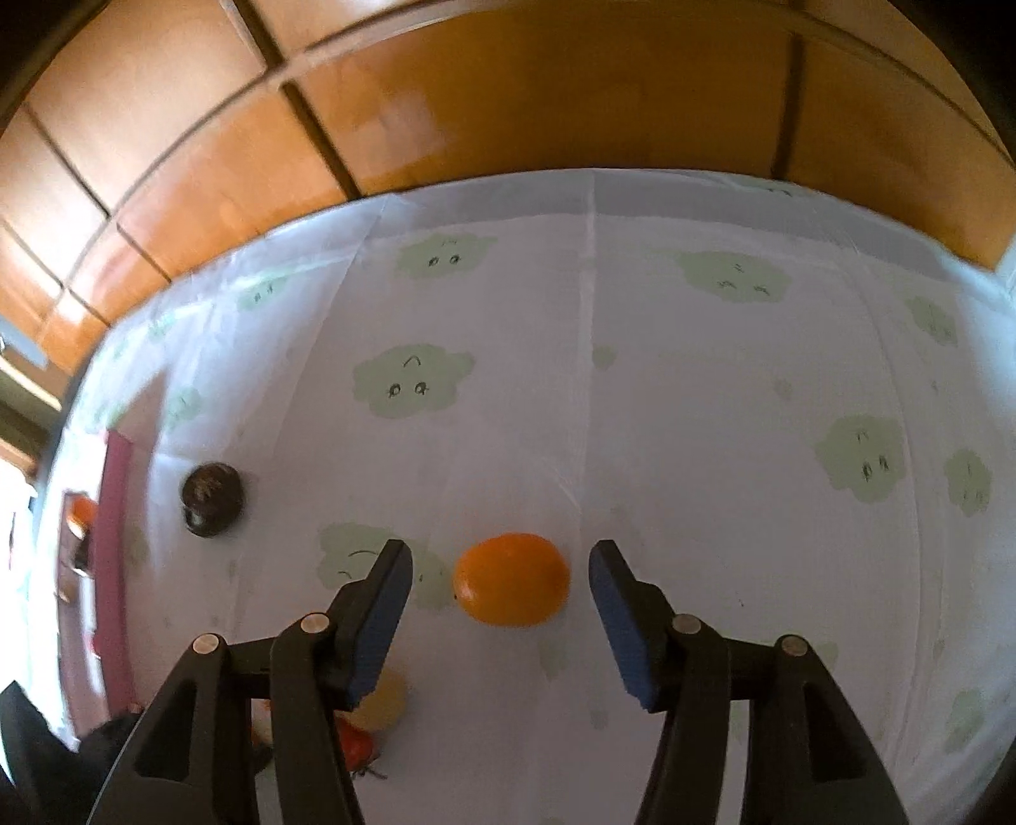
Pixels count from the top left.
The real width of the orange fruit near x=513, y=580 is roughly 4 cm.
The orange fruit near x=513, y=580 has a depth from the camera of 12 cm.
